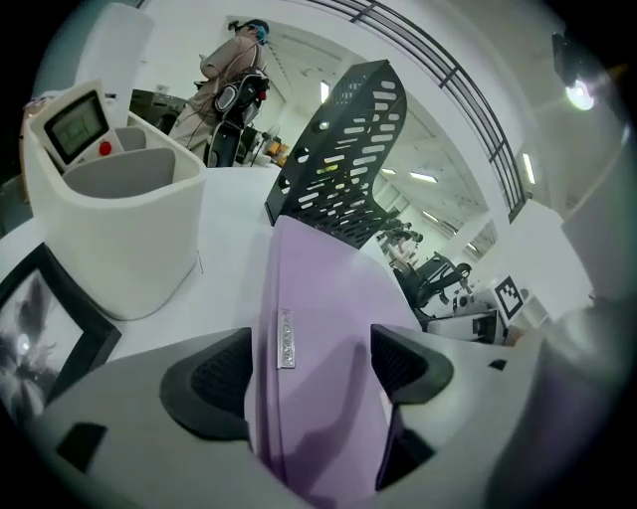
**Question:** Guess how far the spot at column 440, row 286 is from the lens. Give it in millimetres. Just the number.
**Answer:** 1375

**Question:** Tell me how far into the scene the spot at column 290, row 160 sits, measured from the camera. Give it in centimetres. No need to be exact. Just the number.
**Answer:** 22

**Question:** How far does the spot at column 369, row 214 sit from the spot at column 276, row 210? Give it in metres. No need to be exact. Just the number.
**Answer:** 0.20

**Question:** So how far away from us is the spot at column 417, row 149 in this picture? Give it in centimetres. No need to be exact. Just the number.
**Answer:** 251

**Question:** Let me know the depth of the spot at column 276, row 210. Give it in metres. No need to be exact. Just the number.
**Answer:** 0.23

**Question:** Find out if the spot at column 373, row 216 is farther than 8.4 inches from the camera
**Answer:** yep

